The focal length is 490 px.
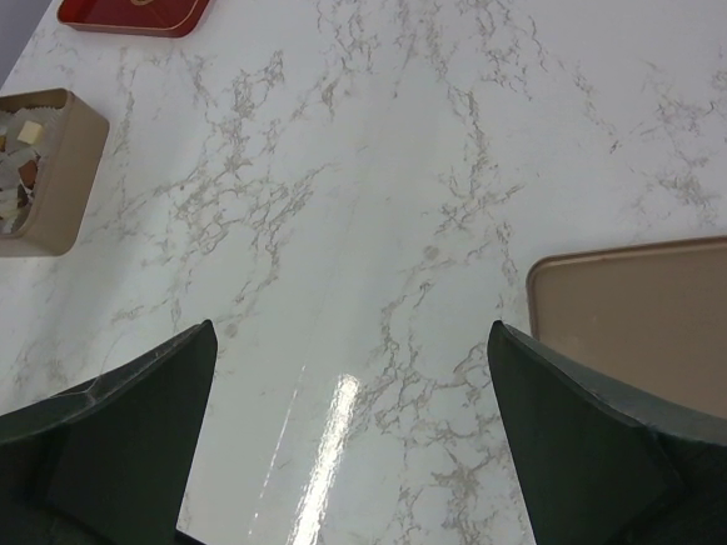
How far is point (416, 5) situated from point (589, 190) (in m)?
0.276

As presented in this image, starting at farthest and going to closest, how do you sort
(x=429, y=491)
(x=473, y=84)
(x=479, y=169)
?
(x=473, y=84) > (x=479, y=169) > (x=429, y=491)

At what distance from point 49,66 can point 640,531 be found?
82.2 centimetres

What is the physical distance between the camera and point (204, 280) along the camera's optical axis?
47.2cm

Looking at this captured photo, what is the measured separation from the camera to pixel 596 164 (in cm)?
40.3

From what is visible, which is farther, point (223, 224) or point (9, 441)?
point (223, 224)

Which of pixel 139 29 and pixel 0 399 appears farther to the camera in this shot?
pixel 139 29

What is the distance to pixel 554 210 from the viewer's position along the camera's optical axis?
40.0 centimetres

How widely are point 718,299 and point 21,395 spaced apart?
62.5 centimetres

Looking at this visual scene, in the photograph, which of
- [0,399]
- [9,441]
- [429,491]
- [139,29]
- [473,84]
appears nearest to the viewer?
[9,441]

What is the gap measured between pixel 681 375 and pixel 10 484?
0.382 metres

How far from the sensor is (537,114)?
1.419ft

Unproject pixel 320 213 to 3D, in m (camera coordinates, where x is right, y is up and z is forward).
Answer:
(-0.040, 0.056, 0.460)

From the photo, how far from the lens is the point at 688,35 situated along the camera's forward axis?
417mm

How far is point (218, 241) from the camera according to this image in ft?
1.582

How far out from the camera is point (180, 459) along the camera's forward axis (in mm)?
121

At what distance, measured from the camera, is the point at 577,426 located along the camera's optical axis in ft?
0.302

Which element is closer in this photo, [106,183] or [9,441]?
[9,441]

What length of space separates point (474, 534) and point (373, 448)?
0.092 m

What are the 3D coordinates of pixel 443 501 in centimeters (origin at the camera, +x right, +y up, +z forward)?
(5.8, -16.5, 35.2)

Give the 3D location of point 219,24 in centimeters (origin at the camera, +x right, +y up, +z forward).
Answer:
(-17.6, 30.4, 58.9)

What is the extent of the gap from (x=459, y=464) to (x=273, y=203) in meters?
0.289

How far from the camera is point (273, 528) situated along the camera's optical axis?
1.243ft
